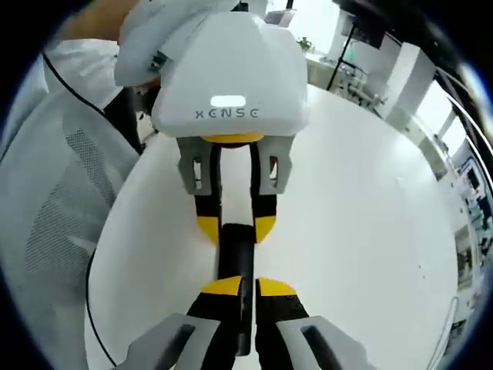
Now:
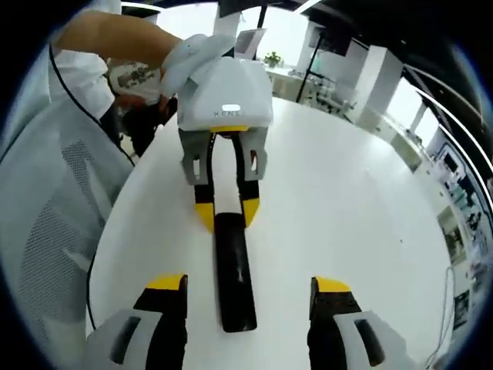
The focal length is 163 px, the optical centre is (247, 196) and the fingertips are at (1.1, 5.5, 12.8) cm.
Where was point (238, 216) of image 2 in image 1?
[248, 229]
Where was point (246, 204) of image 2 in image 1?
[259, 221]
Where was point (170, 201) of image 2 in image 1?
[175, 202]
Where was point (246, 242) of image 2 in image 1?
[254, 259]
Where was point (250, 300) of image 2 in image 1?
[248, 327]
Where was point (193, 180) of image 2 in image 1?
[193, 189]
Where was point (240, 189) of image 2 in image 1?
[253, 201]
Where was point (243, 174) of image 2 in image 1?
[257, 185]
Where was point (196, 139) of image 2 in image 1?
[192, 140]
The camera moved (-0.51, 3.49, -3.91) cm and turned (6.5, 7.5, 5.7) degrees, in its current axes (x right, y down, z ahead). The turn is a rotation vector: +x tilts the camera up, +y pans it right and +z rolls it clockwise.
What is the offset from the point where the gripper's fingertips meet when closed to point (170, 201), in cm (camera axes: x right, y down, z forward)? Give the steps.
Same point in image 1: (175, 202)
Lens distortion: small
Corrected for the turn = (175, 202) rotated by (-6.5, -7.5, -5.7) degrees = (149, 231)
Shift in y = 231 - 201 = 30 px
Pixels from centre = 231 - 196 = 35 px
Depth = (focal length · move down - pixels from centre · move ahead) / shift = (163 · 3.49 - 35 · (-3.91)) / 30 = (568.87 - (-136.85)) / 30 = 705.72 / 30 = 23.5 cm
Right of the camera ≈ -12.1 cm
Down from the camera ≈ 0.7 cm
From the fingertips = (right, down, depth) - fingertips = (-12.1, 0.7, 23.5) - (1.1, 5.5, 12.8) = (-13.2, -4.8, 10.7) cm
Between the fingers? no
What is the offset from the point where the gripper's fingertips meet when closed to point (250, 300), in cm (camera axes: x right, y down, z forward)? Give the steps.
Same point in image 1: (248, 327)
Lens distortion: too large to triangulate
Depth ≈ 14.9 cm
Right of the camera ≈ 0.3 cm
Down from the camera ≈ 11.0 cm
From the fingertips = (right, down, depth) - fingertips = (0.3, 11.0, 14.9) - (1.1, 5.5, 12.8) = (-0.8, 5.5, 2.1) cm
Between the fingers? no
